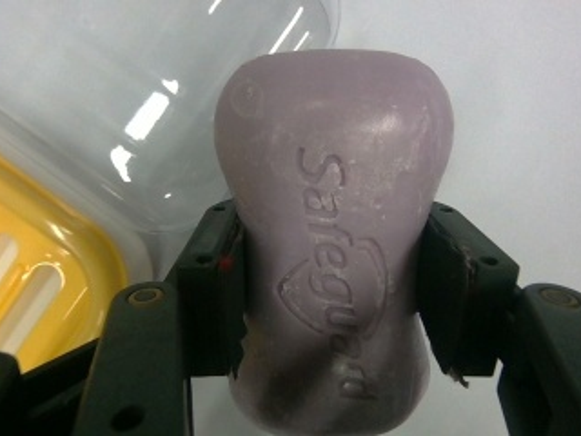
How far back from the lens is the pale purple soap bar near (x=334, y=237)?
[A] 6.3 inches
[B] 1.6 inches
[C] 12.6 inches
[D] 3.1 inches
D
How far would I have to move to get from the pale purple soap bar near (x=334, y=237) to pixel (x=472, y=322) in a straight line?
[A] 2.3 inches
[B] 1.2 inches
B
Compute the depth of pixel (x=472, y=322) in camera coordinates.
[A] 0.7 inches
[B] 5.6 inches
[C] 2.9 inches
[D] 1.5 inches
C
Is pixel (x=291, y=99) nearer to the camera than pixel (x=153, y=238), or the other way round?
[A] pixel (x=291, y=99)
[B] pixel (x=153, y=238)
A
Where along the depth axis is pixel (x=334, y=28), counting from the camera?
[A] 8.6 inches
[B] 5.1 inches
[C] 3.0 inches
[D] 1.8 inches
B
